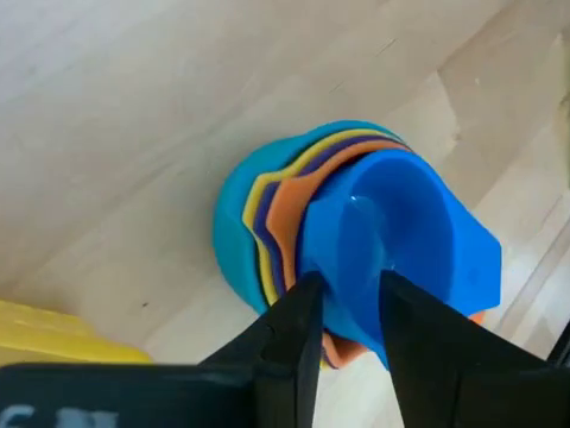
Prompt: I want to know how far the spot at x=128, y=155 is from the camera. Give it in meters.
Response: The camera is 0.148 m from the spot at x=128, y=155.

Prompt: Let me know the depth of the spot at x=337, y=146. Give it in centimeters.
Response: About 12.0 cm from the camera.

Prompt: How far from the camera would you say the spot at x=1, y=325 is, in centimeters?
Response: Maybe 9.7 cm.

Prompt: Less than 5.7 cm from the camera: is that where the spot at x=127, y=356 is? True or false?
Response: false

